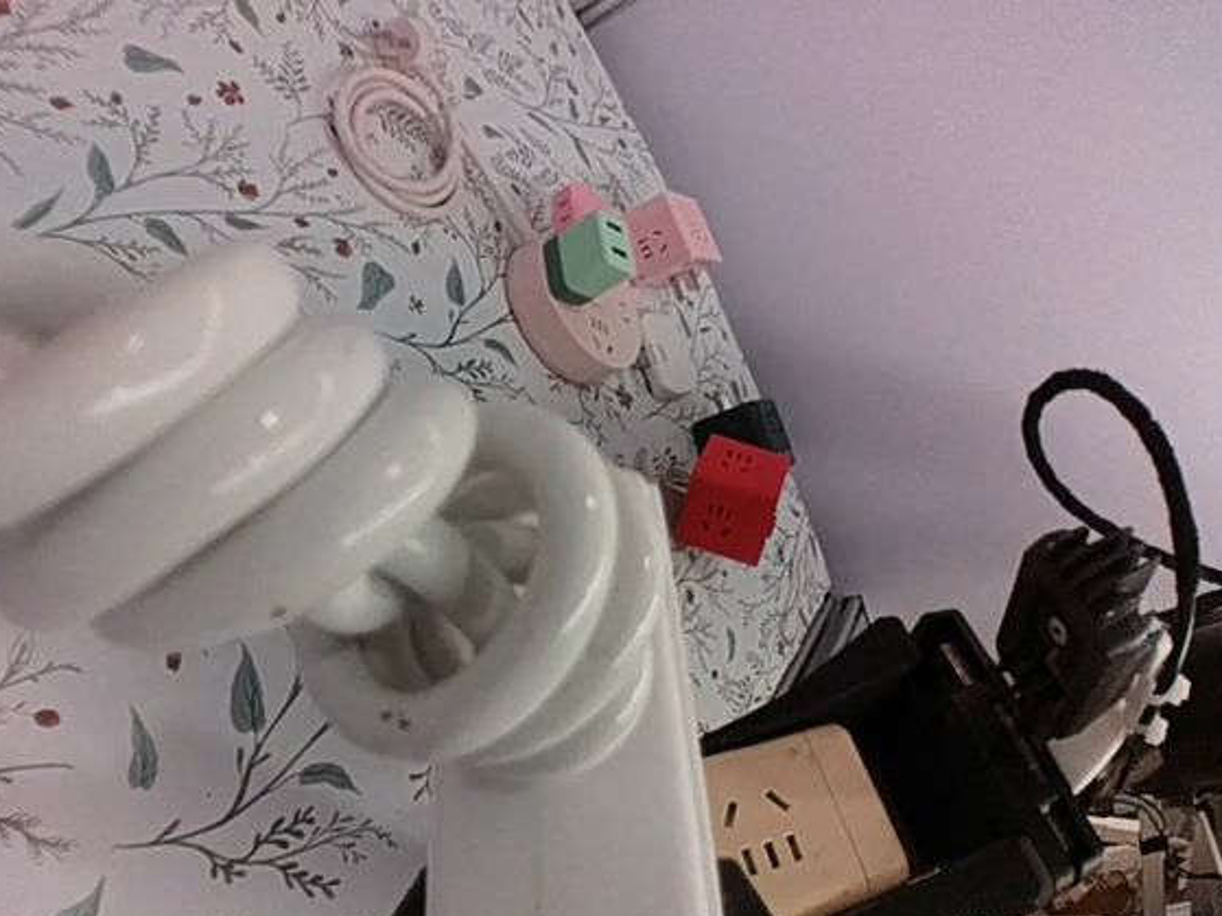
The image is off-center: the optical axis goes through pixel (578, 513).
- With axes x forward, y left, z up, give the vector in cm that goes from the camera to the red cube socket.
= (47.1, -10.3, 2.1)
